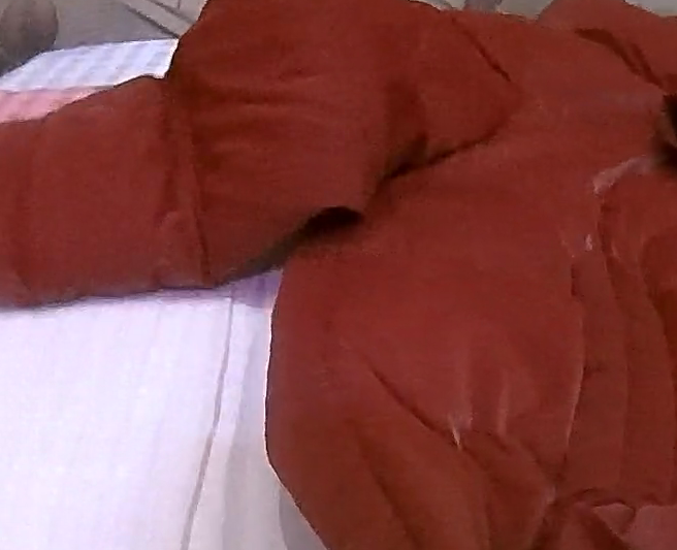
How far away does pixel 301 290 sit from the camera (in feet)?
0.945

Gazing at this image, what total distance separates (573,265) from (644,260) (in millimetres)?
39

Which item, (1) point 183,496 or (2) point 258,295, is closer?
(1) point 183,496

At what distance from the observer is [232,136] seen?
322 millimetres

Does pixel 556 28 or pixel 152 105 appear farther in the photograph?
pixel 556 28

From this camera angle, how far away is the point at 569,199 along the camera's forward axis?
33.5 centimetres

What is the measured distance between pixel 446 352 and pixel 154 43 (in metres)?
0.539

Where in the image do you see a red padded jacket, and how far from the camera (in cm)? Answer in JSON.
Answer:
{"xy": [668, 322], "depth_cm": 27.2}

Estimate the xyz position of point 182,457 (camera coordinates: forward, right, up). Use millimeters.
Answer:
(260, -55, -61)

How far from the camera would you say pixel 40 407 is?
0.282 metres

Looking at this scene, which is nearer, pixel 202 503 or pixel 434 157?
pixel 202 503

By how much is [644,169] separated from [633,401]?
16.3 centimetres

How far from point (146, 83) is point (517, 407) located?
0.809 ft

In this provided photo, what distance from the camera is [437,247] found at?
30.3 centimetres

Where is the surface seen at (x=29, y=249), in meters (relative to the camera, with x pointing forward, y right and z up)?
(0.315, -0.132, 0.016)

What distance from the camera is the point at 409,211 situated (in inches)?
12.81

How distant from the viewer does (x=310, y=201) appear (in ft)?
1.020

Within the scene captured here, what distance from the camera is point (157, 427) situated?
27.3 cm
